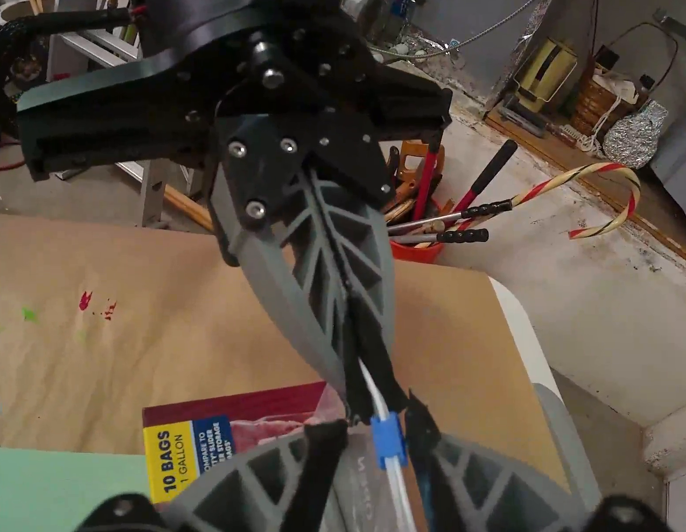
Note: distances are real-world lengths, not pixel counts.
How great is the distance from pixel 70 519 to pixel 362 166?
202 millimetres

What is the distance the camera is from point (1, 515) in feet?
0.537

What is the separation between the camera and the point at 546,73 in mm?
1195

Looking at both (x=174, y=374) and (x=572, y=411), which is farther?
(x=572, y=411)

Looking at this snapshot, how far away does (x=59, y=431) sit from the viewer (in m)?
0.196

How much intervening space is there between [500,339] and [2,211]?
4.930ft

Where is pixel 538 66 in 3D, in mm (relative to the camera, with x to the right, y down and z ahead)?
(564, -593, 1203)

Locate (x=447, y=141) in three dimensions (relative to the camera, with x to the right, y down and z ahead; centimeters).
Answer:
(28.8, -35.0, 119.0)

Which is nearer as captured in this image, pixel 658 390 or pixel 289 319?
pixel 289 319

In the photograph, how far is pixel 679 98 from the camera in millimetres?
1210

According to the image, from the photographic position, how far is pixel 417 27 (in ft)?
4.169

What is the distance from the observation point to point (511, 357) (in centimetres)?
31.9

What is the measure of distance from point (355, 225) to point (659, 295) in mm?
1302

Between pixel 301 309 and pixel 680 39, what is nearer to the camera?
pixel 301 309

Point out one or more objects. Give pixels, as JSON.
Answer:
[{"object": "zipper", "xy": [389, 440]}]

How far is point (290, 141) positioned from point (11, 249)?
21.5 centimetres

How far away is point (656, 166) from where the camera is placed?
1.224m

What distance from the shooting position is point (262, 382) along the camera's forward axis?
0.817 feet
